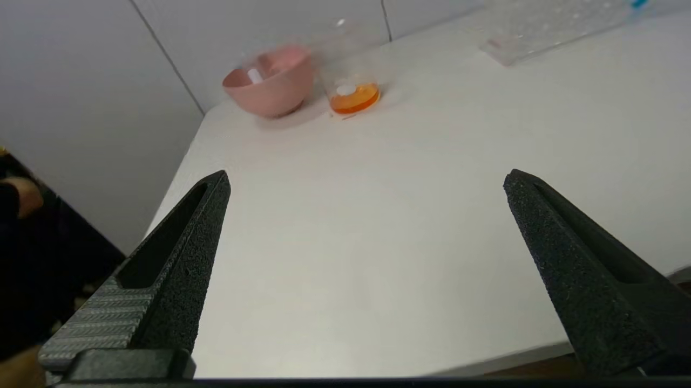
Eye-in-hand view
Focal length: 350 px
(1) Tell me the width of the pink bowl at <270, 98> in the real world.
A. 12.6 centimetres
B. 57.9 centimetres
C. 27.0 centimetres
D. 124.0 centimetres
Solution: A. 12.6 centimetres
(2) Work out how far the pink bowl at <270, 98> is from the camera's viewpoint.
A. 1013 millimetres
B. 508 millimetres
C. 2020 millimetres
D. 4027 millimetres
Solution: B. 508 millimetres
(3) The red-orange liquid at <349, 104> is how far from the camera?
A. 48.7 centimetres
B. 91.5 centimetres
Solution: A. 48.7 centimetres
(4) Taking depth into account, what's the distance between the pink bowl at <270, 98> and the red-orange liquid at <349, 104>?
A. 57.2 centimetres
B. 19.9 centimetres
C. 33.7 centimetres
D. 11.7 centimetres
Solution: D. 11.7 centimetres
